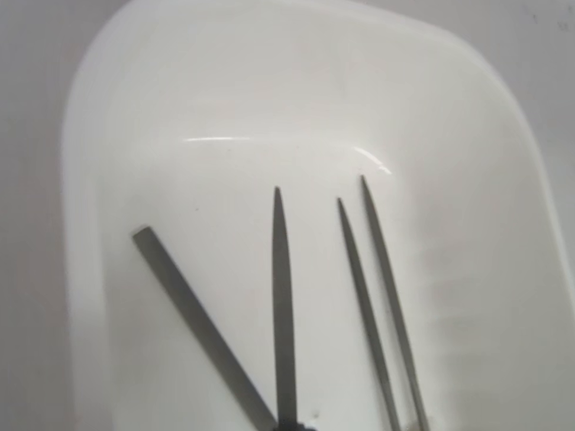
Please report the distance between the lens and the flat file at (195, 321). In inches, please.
6

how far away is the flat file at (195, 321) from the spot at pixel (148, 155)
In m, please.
0.06

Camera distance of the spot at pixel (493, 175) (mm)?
182

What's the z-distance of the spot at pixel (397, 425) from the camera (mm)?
182

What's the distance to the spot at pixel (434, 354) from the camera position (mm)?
204

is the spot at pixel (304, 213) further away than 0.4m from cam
No

